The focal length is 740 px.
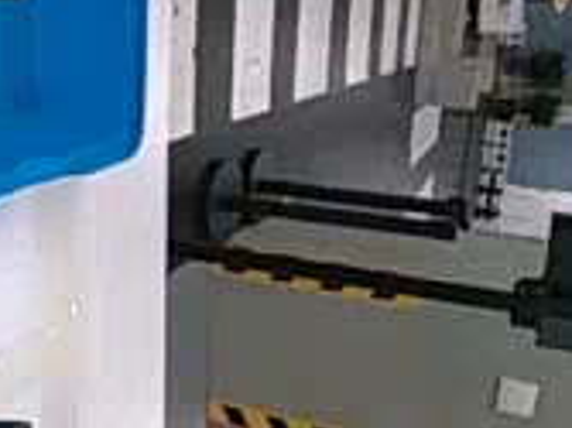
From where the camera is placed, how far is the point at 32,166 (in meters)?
0.438

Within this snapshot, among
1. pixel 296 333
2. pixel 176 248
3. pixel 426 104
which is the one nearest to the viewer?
pixel 176 248

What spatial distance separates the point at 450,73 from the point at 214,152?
188.10 inches

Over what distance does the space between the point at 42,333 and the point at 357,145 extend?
4377 mm

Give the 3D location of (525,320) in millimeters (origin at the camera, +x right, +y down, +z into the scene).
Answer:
(557, 246, 1708)

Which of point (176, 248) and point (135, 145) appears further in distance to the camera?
point (176, 248)

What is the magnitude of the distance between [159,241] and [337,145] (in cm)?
367.5

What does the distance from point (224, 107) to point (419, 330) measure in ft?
3.511

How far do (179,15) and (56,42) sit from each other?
1869 millimetres

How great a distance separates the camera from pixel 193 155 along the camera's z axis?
255.5 centimetres

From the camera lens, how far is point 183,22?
233.5 cm

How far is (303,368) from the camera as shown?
2772 millimetres

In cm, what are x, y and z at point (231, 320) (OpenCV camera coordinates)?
(-20.7, 40.3, 283.3)

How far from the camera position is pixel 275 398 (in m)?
2.840

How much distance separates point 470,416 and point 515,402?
16.5 cm

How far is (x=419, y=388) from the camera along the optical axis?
263.7 cm

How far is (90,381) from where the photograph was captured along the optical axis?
25.91 inches

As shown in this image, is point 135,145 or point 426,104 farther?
point 426,104

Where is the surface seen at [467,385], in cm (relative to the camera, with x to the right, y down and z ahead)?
(63.4, 59.7, 257.4)

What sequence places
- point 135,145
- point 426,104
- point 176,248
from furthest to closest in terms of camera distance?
point 426,104 → point 176,248 → point 135,145

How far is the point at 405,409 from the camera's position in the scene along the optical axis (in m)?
2.671

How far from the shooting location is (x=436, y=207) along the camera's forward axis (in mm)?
2778
